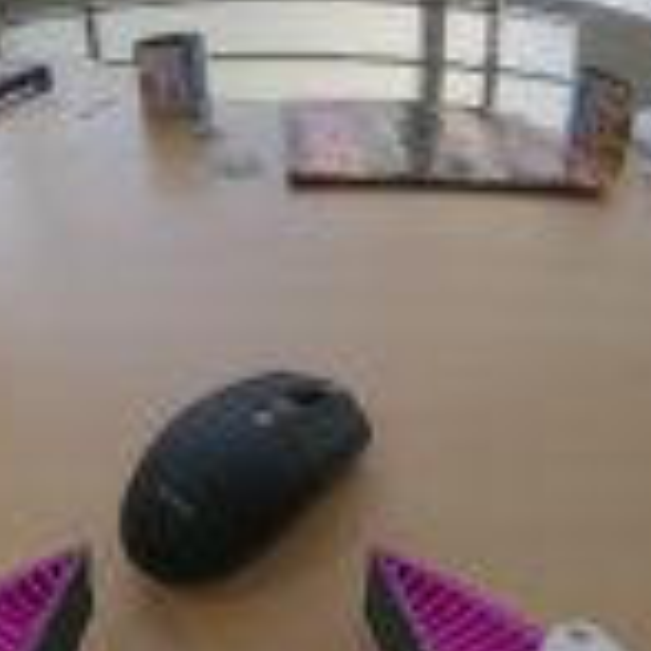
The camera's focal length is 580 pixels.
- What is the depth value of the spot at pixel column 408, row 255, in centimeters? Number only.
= 36.5
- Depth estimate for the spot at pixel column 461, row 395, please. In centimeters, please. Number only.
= 27.4
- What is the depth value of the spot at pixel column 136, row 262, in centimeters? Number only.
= 35.2
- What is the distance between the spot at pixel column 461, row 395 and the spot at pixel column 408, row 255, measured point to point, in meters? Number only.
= 0.120
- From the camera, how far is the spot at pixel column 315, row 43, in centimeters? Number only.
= 172.0
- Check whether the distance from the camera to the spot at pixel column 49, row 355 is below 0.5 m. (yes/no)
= yes
